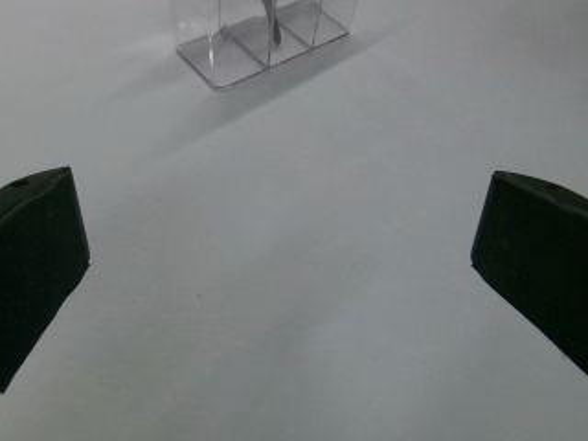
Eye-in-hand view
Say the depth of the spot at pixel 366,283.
20.4 cm.

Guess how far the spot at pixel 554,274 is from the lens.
7.7 cm.

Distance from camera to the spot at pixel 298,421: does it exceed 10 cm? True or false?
True.

